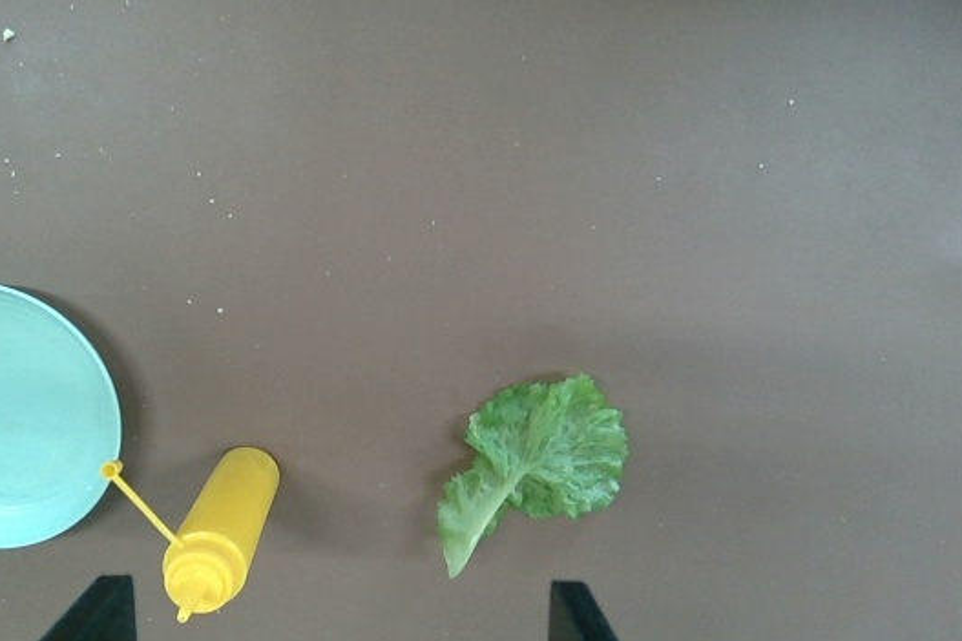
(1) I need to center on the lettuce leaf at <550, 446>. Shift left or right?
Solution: right
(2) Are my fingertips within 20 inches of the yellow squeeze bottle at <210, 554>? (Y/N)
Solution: Y
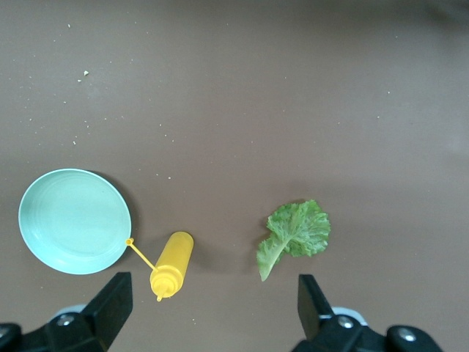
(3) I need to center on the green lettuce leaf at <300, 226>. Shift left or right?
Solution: right
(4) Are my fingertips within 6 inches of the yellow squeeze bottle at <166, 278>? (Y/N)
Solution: N
